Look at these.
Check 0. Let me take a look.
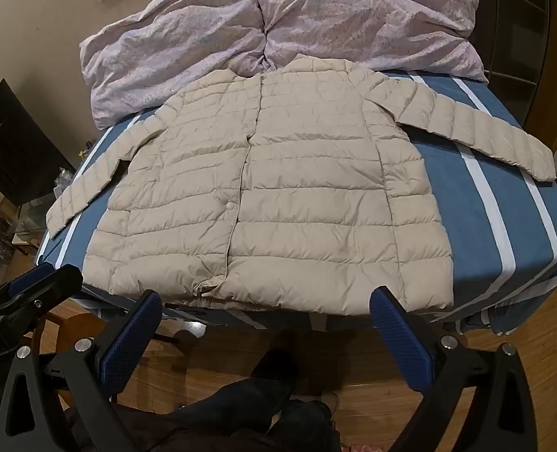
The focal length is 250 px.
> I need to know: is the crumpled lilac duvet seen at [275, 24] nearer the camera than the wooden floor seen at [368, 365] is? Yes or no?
yes
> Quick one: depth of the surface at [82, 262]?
366 millimetres
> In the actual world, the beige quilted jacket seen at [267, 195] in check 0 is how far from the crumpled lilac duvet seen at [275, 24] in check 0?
501 millimetres
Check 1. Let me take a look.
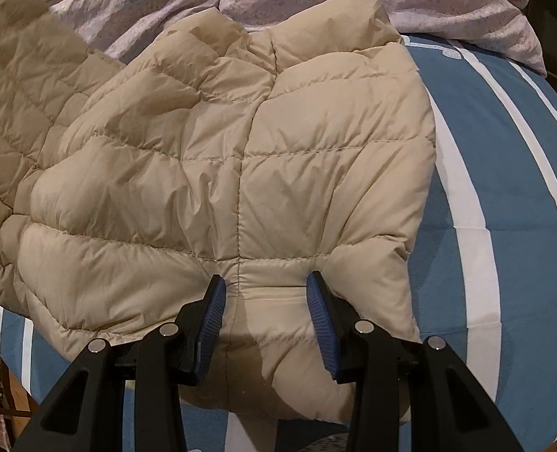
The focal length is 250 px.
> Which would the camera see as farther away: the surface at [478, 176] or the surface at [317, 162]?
the surface at [478, 176]
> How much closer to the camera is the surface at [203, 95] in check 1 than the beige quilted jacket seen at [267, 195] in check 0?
166 millimetres
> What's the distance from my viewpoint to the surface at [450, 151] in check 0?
324 millimetres
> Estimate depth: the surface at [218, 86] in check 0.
518 millimetres
